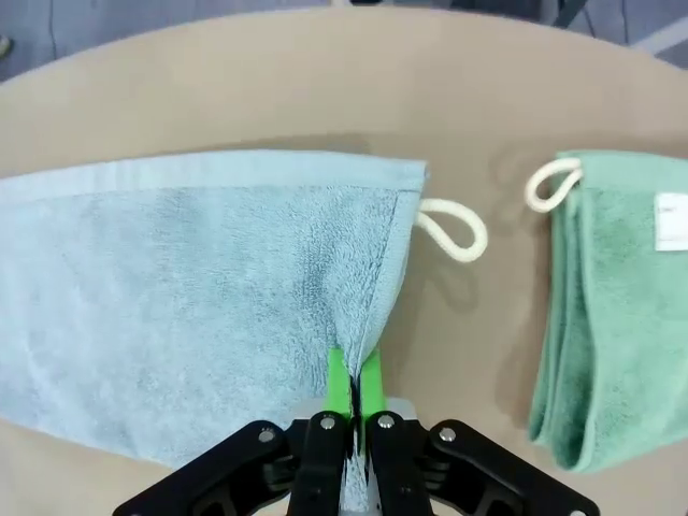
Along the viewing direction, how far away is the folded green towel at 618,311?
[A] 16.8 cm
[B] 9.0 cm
[A]

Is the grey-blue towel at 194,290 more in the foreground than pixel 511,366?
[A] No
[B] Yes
[B]

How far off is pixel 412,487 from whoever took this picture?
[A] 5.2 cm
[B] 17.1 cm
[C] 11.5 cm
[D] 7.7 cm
[D]

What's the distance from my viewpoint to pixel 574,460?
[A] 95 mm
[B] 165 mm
[B]

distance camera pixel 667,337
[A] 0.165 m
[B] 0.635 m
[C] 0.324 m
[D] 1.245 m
[A]

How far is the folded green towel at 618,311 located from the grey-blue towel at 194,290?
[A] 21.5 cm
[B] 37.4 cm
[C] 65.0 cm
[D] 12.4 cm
[A]

